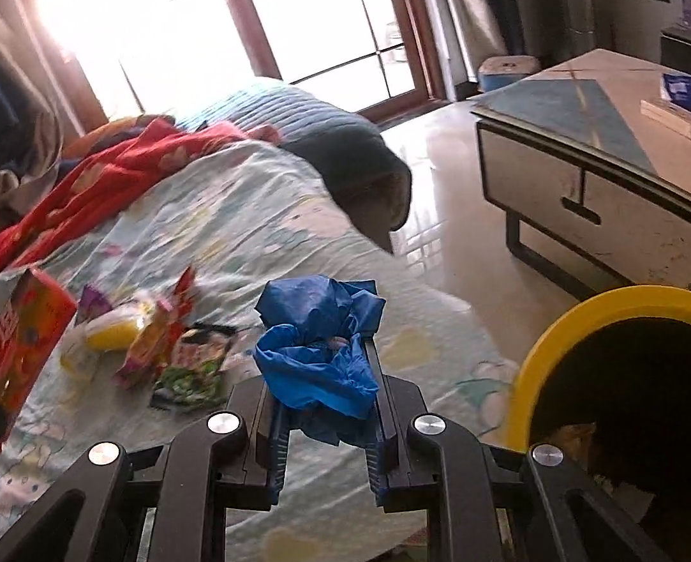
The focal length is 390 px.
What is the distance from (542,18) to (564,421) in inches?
84.77

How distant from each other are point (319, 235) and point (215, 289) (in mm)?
106

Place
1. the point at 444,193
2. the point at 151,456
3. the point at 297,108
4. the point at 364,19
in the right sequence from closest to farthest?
the point at 151,456 → the point at 297,108 → the point at 444,193 → the point at 364,19

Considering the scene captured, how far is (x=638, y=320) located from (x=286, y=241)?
0.33m

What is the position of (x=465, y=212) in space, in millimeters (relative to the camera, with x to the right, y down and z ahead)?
(408, -227, 1271)

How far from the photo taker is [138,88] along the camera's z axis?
4.591 ft

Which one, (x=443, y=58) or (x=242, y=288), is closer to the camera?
(x=242, y=288)

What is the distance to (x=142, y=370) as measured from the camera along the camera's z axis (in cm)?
27.5

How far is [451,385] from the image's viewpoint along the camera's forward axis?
222 millimetres

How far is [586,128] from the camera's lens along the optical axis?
63.1 cm

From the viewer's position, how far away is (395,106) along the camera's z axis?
1969 millimetres

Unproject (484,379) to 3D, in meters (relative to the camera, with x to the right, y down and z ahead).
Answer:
(0.086, 0.061, 0.226)

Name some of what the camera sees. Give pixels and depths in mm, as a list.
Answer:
- low coffee table [648, 166]: 502 mm
- crumpled blue plastic wad [323, 345]: 104 mm

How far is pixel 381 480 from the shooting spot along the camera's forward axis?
2.77 inches

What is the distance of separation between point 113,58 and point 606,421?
192.9 cm

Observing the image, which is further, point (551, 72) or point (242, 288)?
point (551, 72)

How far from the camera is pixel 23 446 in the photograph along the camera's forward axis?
251 mm

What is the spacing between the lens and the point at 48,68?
1079 mm
